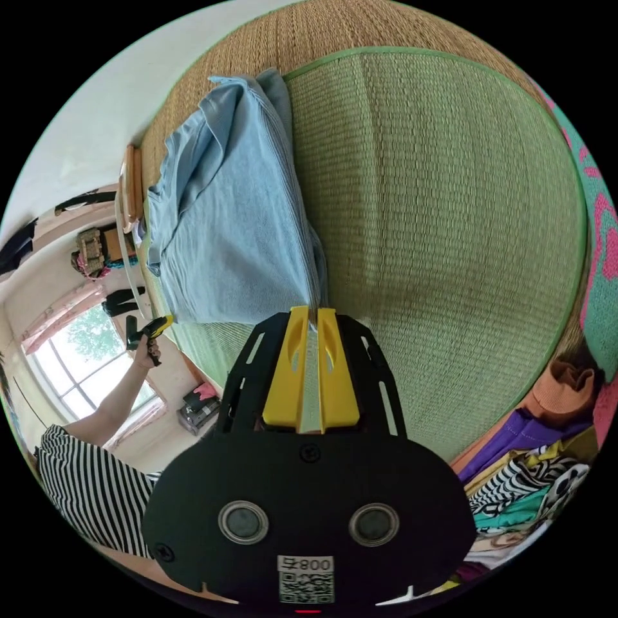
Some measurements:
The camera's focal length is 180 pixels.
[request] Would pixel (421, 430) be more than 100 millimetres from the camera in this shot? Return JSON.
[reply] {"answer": true}
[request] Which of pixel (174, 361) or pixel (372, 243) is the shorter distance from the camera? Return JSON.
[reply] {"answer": "pixel (372, 243)"}
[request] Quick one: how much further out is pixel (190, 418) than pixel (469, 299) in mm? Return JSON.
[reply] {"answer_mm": 2747}
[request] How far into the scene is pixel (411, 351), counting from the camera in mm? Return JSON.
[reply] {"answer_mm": 186}
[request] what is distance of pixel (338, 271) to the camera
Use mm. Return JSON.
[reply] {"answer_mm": 193}
